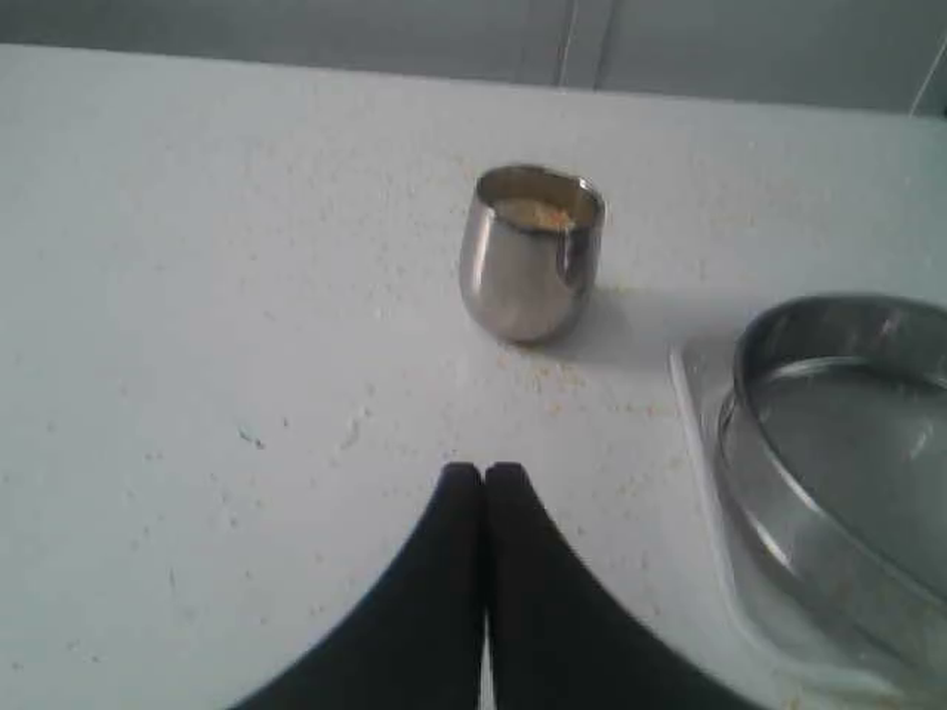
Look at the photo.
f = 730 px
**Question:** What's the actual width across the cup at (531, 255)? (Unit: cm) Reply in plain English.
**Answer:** Width-wise, the cup at (531, 255) comes in at 7.2 centimetres.

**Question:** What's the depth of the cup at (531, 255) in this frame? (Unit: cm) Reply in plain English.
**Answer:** From where the picture was taken, the cup at (531, 255) is about 35.2 centimetres away.

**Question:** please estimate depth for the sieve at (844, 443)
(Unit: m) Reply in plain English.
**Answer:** The sieve at (844, 443) is at a depth of 0.346 metres.

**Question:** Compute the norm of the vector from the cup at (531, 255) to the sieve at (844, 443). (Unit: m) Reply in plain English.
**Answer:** The cup at (531, 255) and the sieve at (844, 443) sit about 0.171 metres from each other.

